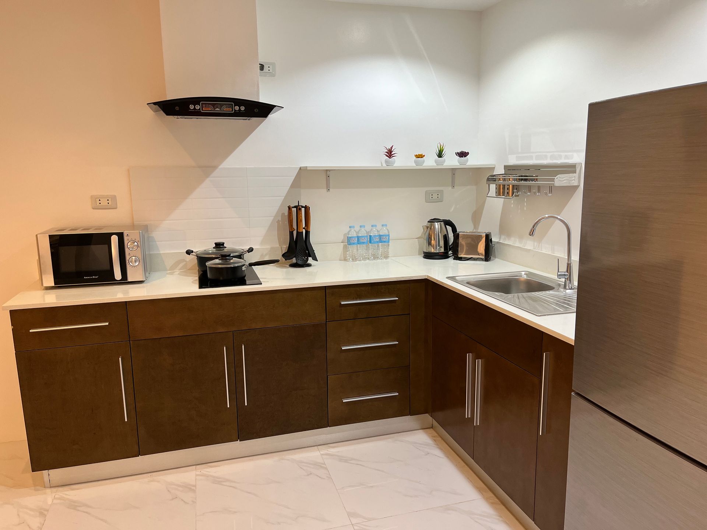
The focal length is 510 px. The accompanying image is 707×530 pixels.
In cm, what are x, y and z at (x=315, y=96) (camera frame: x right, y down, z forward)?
(-23, -100, 300)

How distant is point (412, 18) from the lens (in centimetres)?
310

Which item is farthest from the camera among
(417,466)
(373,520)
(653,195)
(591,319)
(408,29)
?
(408,29)

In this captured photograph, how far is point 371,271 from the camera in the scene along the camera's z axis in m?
2.78

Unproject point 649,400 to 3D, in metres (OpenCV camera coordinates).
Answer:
(0.62, 0.29, 1.07)

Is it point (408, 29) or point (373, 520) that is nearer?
point (373, 520)

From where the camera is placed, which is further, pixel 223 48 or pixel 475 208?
pixel 475 208

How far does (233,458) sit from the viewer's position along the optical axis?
8.55 ft

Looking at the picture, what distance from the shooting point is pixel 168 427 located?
2.44m

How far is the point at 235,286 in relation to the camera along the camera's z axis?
8.05 ft

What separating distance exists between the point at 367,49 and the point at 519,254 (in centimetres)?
152

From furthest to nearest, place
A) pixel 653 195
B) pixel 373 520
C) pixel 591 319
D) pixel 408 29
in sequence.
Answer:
pixel 408 29 > pixel 373 520 > pixel 591 319 > pixel 653 195

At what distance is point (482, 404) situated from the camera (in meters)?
2.25

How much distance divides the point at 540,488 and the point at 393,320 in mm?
1087

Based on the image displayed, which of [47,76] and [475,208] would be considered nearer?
[47,76]

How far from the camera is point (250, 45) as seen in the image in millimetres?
2545

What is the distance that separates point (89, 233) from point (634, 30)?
2548mm

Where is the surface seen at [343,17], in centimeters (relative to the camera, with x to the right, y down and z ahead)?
(-6, -145, 297)

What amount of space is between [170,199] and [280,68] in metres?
0.97

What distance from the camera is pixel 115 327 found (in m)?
2.30

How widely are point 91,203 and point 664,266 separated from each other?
106 inches

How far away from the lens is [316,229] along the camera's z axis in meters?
3.10

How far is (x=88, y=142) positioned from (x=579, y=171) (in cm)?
249
